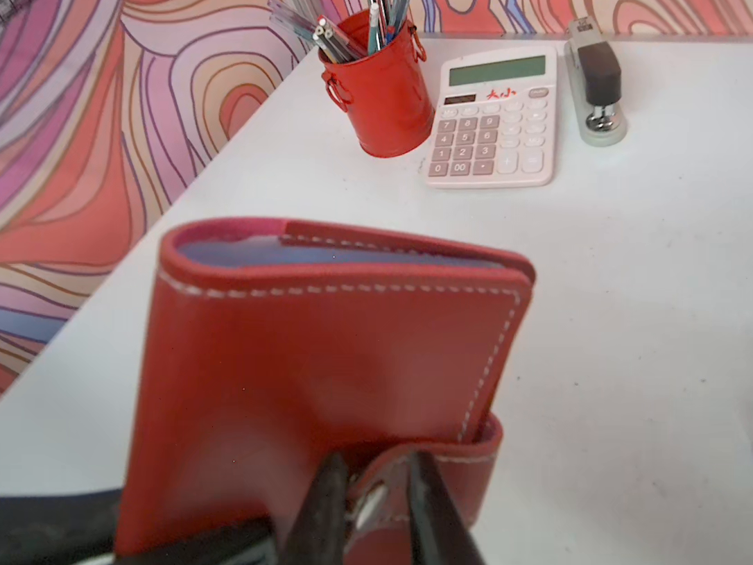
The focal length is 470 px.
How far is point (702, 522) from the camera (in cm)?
24.2
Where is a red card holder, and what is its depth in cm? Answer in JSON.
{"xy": [331, 338], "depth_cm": 7.9}
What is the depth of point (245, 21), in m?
0.69
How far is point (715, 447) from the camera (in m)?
0.26
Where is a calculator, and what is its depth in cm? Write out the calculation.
Location: (493, 135)
Edges: (435, 116), (555, 116)
Span in the image = 555 − 435 = 120 px
Real span ≈ 11.6 cm
Depth = focal length × real span ÷ span in the image = 470 × 11.6 ÷ 120 = 45.4 cm
